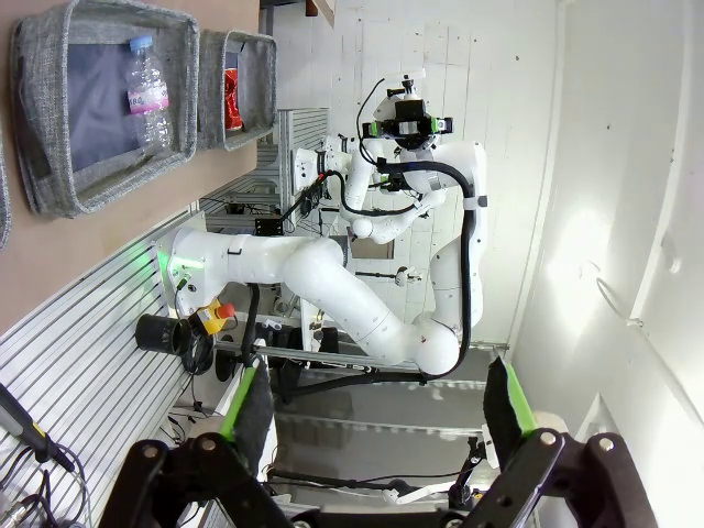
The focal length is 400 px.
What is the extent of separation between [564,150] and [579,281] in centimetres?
112.0

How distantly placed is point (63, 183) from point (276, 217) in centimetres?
174.1

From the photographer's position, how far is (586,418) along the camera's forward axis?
207.5 centimetres

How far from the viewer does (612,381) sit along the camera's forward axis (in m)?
1.89

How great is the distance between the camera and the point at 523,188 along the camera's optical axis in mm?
3302

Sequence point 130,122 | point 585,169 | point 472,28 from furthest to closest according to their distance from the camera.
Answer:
1. point 472,28
2. point 585,169
3. point 130,122

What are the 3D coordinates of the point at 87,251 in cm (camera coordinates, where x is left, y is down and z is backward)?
(34.2, -2.6, -42.6)

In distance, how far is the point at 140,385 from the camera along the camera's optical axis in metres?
0.77

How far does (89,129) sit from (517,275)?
3.75 metres

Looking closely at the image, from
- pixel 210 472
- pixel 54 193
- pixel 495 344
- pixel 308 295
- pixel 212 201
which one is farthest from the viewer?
pixel 495 344

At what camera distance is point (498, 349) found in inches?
154.61

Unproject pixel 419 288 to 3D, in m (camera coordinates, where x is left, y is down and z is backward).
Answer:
(-0.600, 0.161, -3.794)

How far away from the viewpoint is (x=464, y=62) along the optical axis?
3.01 m

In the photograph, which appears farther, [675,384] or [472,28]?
[472,28]

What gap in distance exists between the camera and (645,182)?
5.555ft

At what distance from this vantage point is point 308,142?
7.312 feet

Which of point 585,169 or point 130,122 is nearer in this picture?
point 130,122

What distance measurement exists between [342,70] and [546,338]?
9.441 feet

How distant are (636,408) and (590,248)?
1.16 m

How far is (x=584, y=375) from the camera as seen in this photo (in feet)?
7.35

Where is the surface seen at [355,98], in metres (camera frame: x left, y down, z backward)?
(0.011, -1.537, -3.318)

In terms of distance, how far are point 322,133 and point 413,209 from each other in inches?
44.26

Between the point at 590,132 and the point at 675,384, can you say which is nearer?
the point at 675,384
